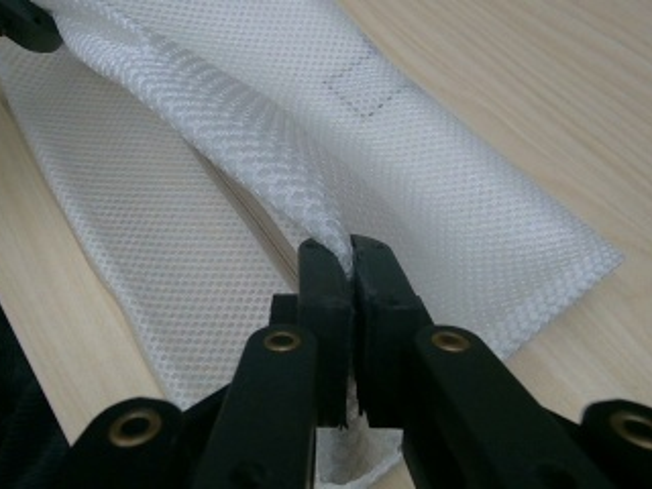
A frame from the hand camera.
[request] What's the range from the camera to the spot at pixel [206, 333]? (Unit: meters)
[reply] Maybe 0.204 meters.
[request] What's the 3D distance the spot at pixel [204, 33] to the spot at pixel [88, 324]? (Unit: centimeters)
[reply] I get 17.3 centimeters.
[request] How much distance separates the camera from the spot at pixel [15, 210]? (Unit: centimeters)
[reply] 23.0 centimeters from the camera.
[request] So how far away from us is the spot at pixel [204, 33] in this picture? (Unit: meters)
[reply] About 0.251 meters from the camera.
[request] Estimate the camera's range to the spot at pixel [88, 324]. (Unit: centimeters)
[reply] It's about 20.8 centimeters away.
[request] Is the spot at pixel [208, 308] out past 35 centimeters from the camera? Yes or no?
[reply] no
